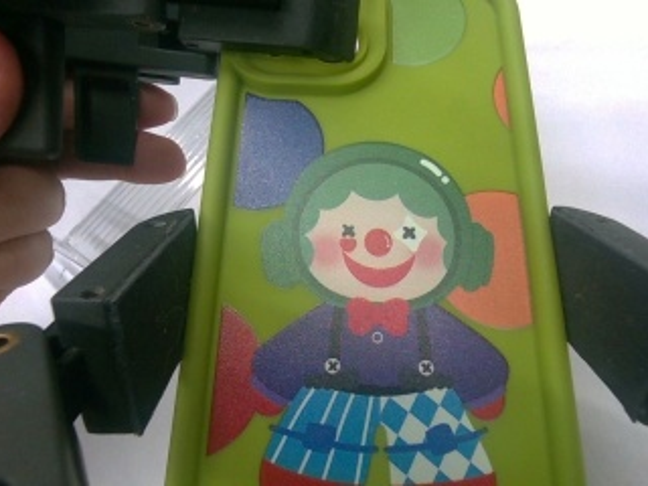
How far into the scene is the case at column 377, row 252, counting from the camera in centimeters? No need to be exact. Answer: 8cm.
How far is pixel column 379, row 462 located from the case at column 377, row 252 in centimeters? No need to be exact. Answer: 4cm.
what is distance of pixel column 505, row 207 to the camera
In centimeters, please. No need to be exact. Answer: 8cm.
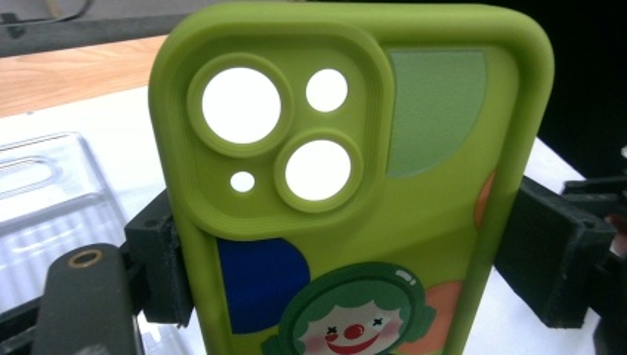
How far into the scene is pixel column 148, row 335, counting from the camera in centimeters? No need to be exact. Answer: 22cm.
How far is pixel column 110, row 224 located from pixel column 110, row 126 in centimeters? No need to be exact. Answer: 11cm.
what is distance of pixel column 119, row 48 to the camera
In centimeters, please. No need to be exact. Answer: 38cm.
